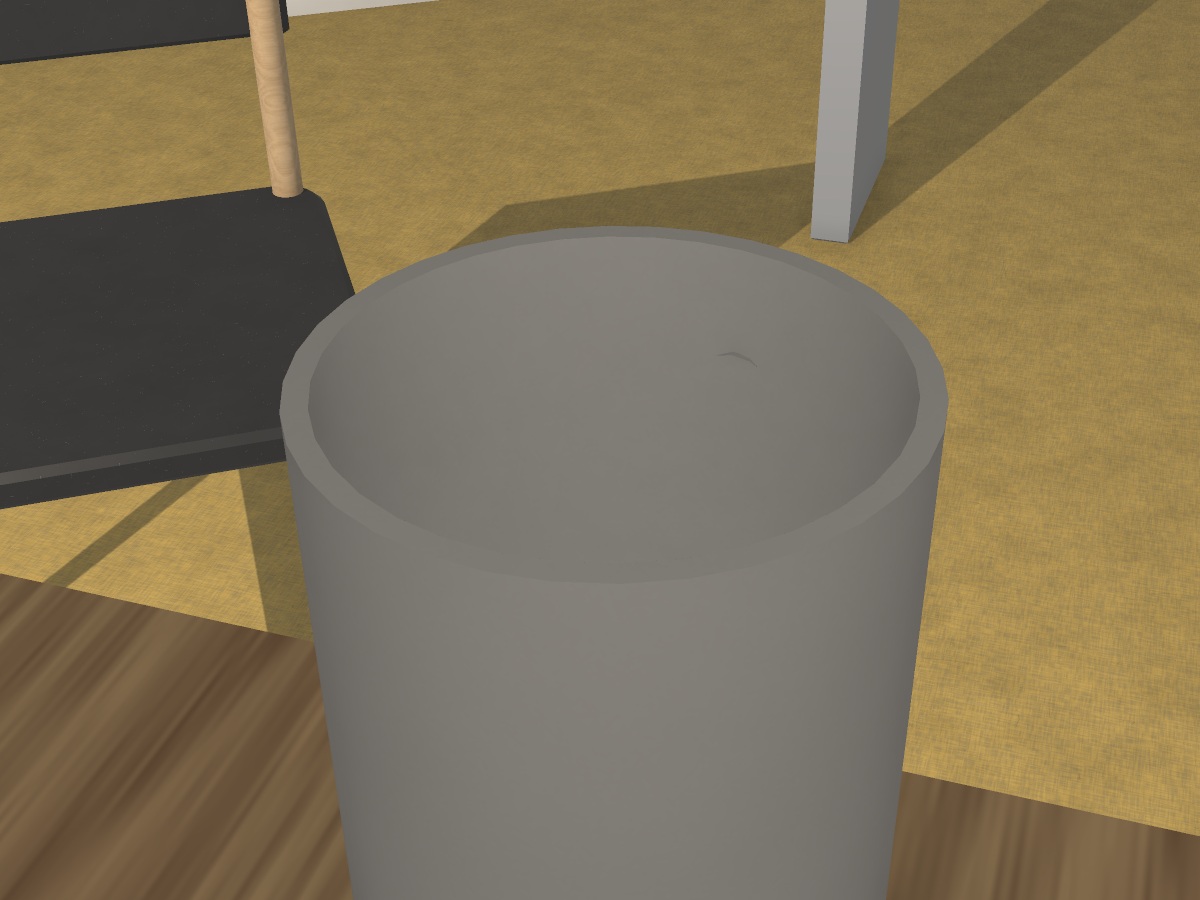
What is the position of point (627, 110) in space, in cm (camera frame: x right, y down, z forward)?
(4.8, -58.7, 280.6)

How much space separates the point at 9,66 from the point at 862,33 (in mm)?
1679

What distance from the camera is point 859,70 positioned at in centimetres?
222.9

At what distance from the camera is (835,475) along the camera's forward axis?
0.207 meters

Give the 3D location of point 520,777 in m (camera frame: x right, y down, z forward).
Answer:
(-0.008, 0.033, 0.164)

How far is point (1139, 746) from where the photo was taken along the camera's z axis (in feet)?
5.020

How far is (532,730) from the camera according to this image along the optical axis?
0.525 ft

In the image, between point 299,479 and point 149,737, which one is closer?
point 299,479

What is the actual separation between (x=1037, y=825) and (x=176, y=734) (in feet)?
0.462

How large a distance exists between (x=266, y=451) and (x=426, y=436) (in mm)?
984

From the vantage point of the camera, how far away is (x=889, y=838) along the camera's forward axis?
0.199m

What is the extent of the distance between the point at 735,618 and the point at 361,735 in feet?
0.158

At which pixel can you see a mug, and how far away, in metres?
(616, 669), 0.154 metres

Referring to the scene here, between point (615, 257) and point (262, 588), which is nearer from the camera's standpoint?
point (615, 257)

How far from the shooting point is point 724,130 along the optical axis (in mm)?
2729

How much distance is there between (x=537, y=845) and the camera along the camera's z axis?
169 mm

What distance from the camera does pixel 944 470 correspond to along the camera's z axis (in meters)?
1.905

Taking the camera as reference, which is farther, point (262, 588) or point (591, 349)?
point (262, 588)
